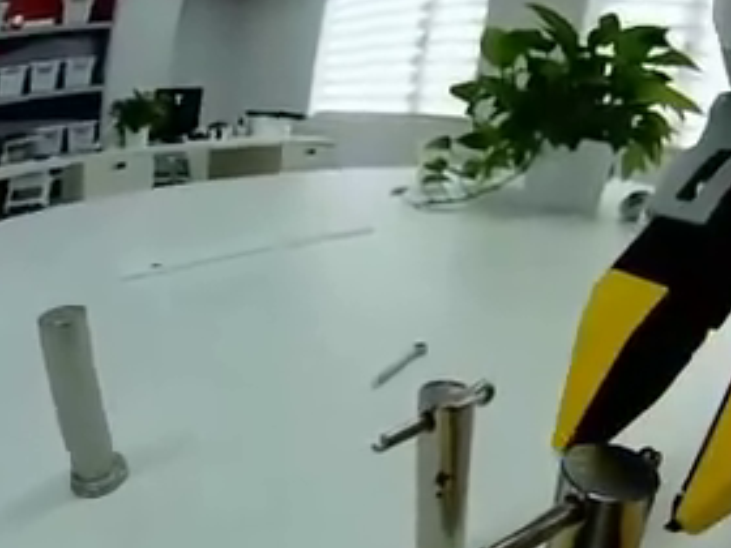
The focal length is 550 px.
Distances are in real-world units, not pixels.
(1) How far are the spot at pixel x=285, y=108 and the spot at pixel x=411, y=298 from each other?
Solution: 176.4 in
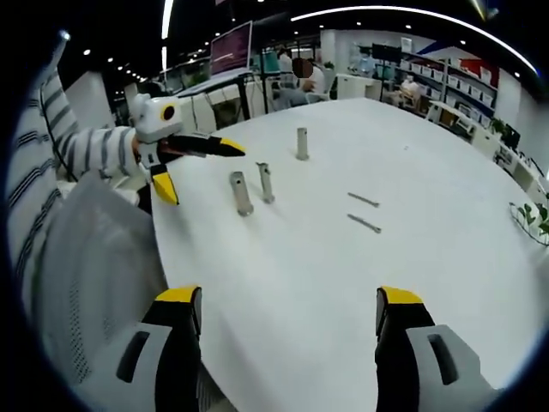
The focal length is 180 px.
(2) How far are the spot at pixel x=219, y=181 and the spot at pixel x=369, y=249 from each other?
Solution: 11.0 in
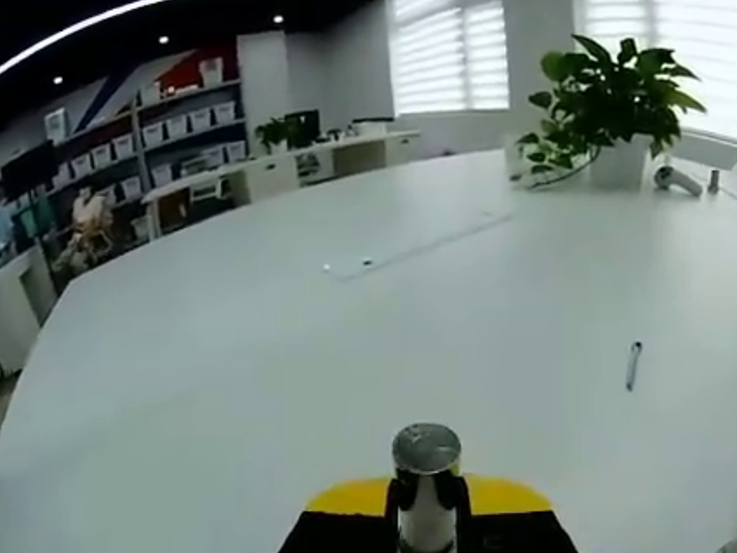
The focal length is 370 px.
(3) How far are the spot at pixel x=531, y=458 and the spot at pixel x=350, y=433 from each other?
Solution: 3.9 in
